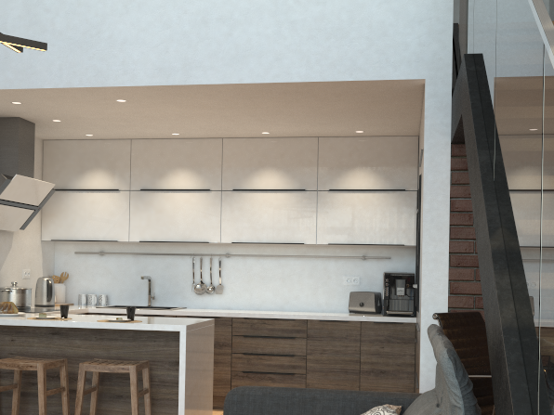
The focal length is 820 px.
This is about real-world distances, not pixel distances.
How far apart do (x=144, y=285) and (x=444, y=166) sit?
367cm

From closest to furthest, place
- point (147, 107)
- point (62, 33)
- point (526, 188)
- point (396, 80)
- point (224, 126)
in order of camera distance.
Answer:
point (526, 188)
point (396, 80)
point (62, 33)
point (147, 107)
point (224, 126)

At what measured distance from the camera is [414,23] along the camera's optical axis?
5167mm

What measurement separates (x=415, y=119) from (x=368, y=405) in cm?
319

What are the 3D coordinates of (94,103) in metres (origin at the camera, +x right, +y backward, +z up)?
(-1.32, -5.99, 0.75)

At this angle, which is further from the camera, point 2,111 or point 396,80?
point 2,111

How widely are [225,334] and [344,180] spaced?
1693 millimetres

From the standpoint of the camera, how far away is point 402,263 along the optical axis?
7.43 meters

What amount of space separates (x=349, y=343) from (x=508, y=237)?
14.7 ft

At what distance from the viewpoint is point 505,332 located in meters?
2.22

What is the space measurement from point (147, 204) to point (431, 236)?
325 cm

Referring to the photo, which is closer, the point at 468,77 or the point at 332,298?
the point at 468,77

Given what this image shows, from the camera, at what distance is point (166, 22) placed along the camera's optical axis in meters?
5.41

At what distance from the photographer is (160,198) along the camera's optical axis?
24.6 feet

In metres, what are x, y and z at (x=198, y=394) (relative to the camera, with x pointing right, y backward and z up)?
(-0.54, -5.55, -1.28)

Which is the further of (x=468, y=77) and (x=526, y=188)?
(x=468, y=77)

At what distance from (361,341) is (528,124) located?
4.87m

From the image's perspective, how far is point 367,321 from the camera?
22.5 ft

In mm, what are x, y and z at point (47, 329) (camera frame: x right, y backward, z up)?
(-1586, -5607, -841)

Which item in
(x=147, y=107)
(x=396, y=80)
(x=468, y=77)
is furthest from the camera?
(x=147, y=107)

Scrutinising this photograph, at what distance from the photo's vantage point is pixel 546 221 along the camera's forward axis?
1.85 m

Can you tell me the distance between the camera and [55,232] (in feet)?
25.0

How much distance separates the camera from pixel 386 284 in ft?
22.8
